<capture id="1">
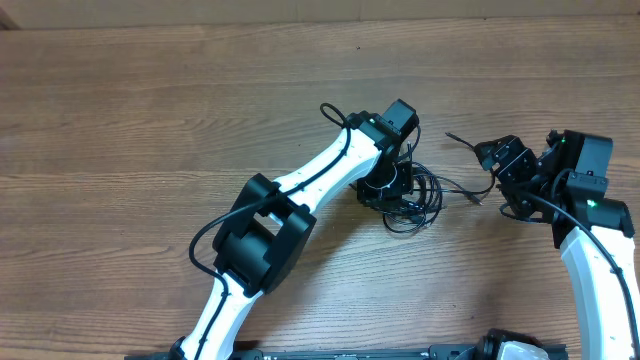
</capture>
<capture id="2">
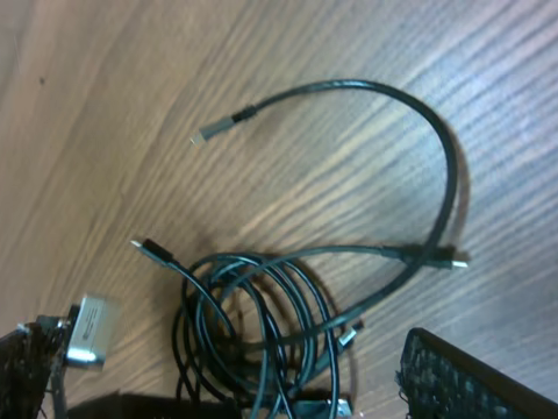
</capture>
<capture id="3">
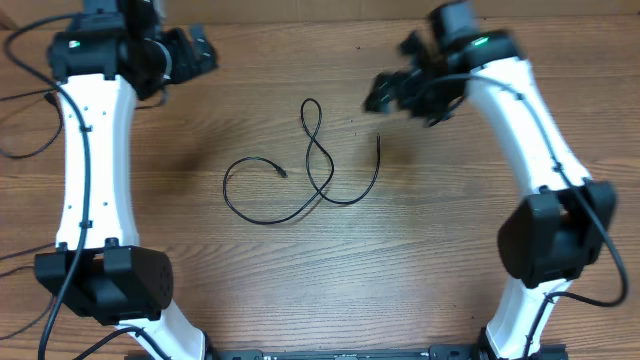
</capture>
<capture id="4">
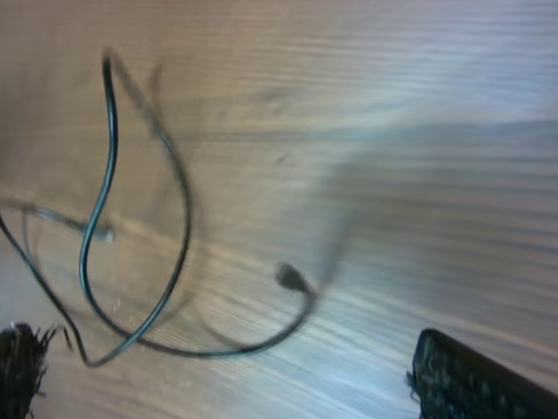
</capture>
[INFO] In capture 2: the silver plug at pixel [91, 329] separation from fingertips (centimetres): 16.4
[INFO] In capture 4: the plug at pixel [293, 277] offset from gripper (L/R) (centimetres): 4.2 to the right
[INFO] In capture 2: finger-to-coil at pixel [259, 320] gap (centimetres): 17.3
